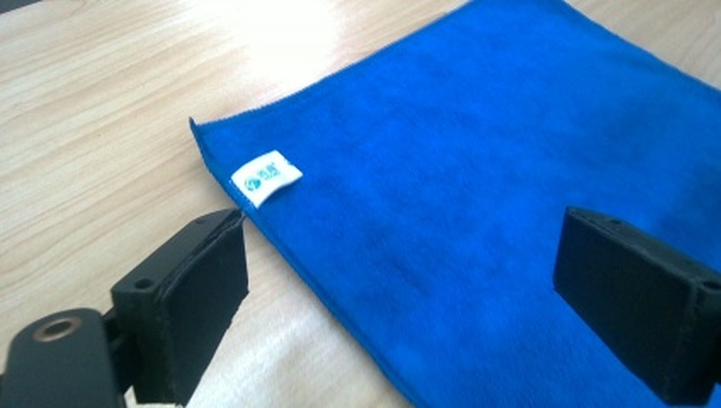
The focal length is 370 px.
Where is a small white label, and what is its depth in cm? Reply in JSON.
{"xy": [266, 177], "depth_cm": 18.6}
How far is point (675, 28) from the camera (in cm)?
29.8
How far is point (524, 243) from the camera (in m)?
0.186
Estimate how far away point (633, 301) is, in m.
0.075
